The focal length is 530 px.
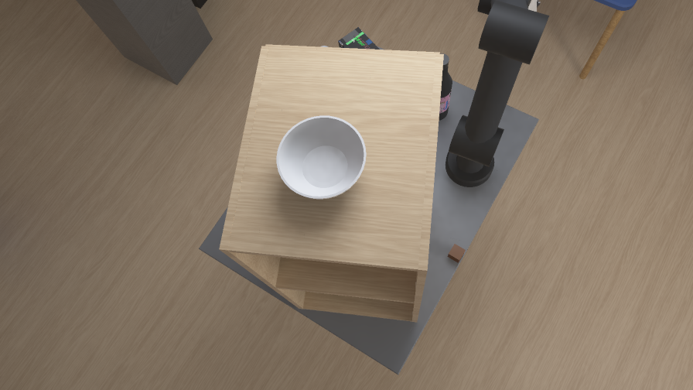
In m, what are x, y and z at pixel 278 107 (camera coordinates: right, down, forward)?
(-0.100, -0.128, 0.770)

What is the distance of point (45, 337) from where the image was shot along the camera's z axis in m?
2.080

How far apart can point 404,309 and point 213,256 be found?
19.06 inches

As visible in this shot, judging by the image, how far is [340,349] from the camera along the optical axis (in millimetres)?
1950

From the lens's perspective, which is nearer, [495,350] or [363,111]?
[363,111]

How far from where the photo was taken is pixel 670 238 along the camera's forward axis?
196.4 cm

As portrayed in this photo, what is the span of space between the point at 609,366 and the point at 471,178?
1051 mm

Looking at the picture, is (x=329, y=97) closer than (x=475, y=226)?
Yes

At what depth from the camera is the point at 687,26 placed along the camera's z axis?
225.5 centimetres

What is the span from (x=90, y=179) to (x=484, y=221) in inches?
65.95

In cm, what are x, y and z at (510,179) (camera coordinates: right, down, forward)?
(65.1, -6.0, 210.5)

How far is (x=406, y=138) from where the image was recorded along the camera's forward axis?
0.732 meters

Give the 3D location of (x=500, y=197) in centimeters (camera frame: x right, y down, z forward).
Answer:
(60.8, 1.1, 208.4)

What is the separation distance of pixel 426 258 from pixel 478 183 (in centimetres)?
65.3

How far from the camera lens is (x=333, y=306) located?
1.222 meters

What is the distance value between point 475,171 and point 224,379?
4.149 feet

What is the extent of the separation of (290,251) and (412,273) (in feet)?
1.069

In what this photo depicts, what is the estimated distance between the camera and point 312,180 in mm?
720

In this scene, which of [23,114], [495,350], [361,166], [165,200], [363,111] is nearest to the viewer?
[361,166]

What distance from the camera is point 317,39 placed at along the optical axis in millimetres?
2428

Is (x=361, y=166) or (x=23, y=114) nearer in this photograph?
(x=361, y=166)

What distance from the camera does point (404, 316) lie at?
1.198 meters

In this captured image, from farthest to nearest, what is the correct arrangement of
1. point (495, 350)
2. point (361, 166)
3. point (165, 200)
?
point (165, 200), point (495, 350), point (361, 166)
